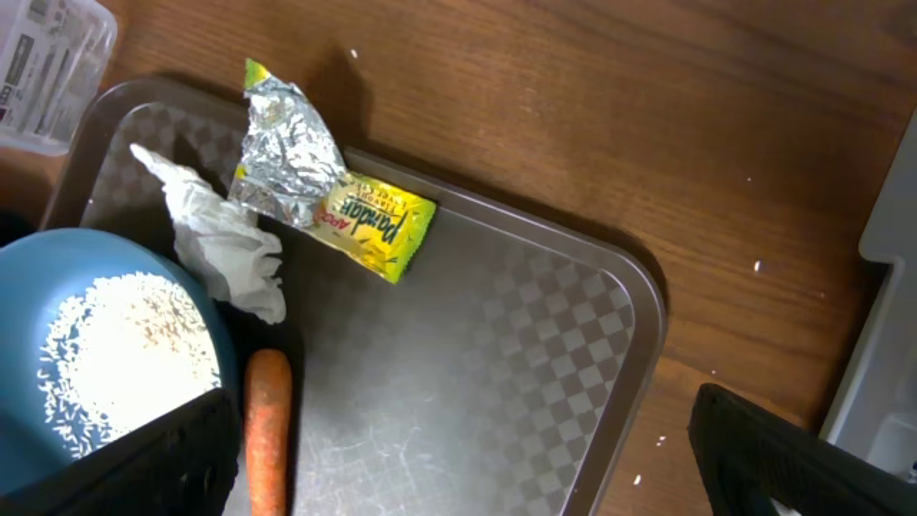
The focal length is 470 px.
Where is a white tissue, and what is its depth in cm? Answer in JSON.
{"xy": [224, 248], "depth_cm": 28.9}
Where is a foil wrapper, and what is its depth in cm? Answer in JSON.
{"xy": [291, 169], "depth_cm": 29.0}
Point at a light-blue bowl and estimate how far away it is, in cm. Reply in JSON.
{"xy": [52, 263], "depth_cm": 30.1}
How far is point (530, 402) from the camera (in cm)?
29.1
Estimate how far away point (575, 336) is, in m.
0.29
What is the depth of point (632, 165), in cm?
29.2
